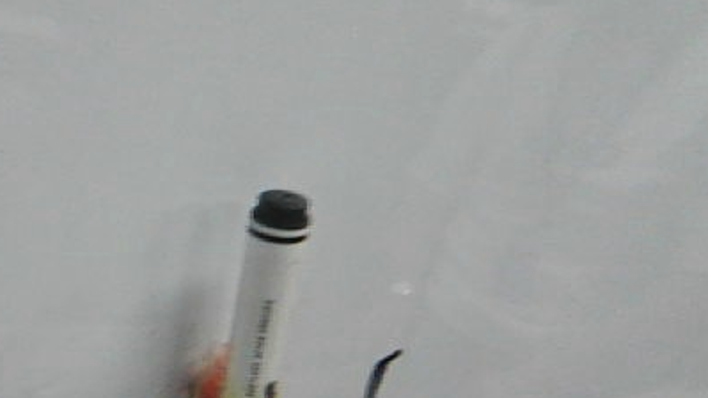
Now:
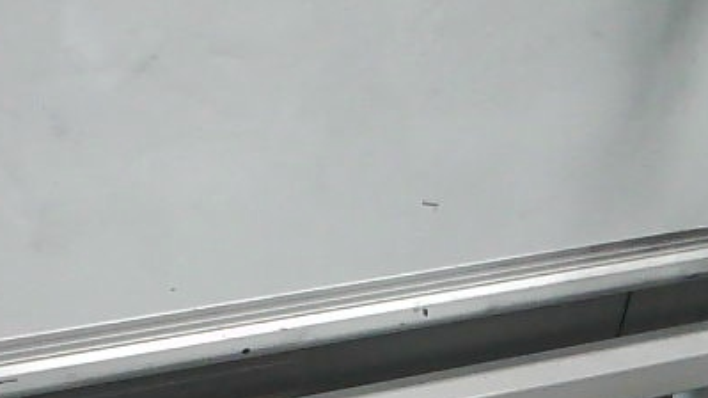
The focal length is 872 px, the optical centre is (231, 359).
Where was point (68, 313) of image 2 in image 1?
out of view
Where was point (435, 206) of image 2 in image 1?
out of view
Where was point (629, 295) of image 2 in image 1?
out of view
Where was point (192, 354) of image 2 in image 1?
out of view
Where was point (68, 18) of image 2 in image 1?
out of view
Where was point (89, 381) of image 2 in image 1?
out of view
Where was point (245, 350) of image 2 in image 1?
out of view
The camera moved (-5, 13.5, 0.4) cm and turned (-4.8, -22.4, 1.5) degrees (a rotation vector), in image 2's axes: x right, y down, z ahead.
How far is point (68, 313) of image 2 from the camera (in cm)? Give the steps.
Same point in image 1: out of view, so can't triangulate
Depth ~ 26.5 cm
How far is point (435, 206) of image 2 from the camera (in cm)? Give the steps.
Same point in image 1: out of view, so can't triangulate
Depth ~ 28.0 cm
